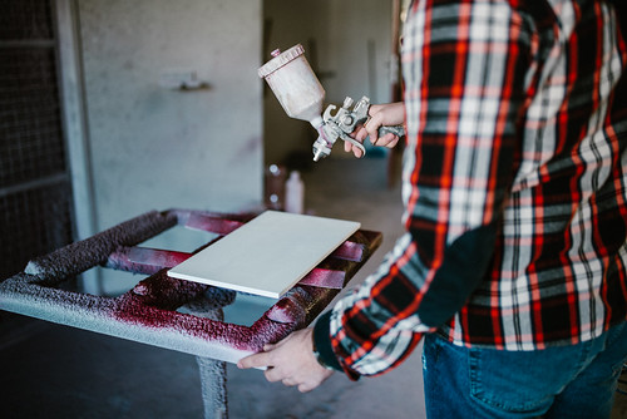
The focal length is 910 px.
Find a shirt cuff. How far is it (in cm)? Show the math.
Position in the image: (329, 346)
Edges: (317, 320), (353, 380)
Span in pixels = sqrt((353 - 317)^2 + (380 - 320)^2) = 70 px
Actual span ≈ 10.6 cm
Depth = focal length * actual span / span in pixels = 910 * 10.6 / 70 = 137.8 cm
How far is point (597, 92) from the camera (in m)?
1.280
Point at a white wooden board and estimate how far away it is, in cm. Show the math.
Position in the image: (266, 254)
Edges: (168, 274), (359, 226)
Span in pixels = sqrt((359 - 168)^2 + (274 - 226)^2) = 197 px
Actual span ≈ 37.6 cm
Depth = focal length * actual span / span in pixels = 910 * 37.6 / 197 = 173.7 cm
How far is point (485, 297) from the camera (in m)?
1.340
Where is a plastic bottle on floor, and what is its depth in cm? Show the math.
Position in the image: (295, 193)
Edges: (294, 171), (295, 212)
Span in pixels = sqrt((295 - 294)^2 + (212 - 171)^2) = 41 px
Actual span ≈ 17.8 cm
Depth = focal length * actual span / span in pixels = 910 * 17.8 / 41 = 395.1 cm
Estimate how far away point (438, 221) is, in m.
1.246
